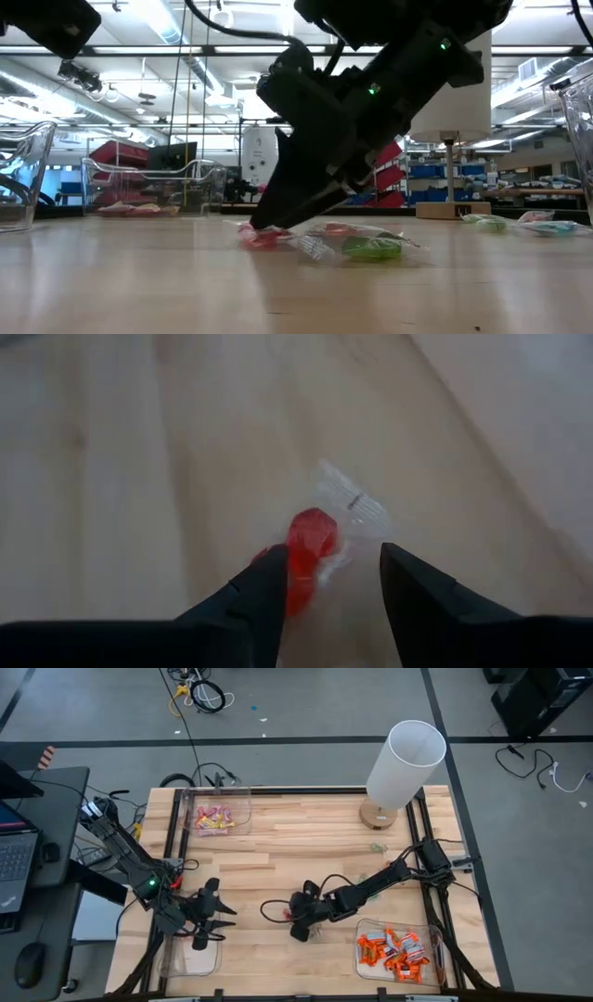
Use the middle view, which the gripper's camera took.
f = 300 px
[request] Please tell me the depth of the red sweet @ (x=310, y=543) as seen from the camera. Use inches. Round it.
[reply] 4
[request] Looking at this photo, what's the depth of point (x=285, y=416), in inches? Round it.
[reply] 6
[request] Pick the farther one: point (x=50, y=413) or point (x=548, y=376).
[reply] point (x=50, y=413)
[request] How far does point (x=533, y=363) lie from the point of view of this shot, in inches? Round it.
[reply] 5
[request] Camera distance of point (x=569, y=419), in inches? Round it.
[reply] 5
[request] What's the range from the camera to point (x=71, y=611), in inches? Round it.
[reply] 5
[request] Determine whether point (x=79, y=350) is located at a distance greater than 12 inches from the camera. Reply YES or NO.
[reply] NO
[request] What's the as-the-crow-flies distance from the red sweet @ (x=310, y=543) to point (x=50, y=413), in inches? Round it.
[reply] 7
